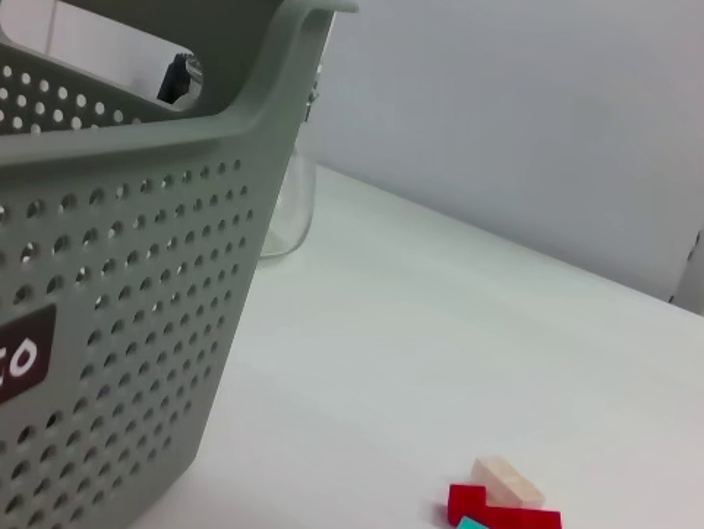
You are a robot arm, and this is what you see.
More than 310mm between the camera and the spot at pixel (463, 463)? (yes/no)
Yes

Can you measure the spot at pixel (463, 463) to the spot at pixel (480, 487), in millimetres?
39

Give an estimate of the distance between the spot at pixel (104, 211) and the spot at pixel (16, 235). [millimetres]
29

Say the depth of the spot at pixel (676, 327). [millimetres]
731

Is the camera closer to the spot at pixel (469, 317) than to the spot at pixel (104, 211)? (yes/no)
No

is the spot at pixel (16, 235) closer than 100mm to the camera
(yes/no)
No

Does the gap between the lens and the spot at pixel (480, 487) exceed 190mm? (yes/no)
Yes

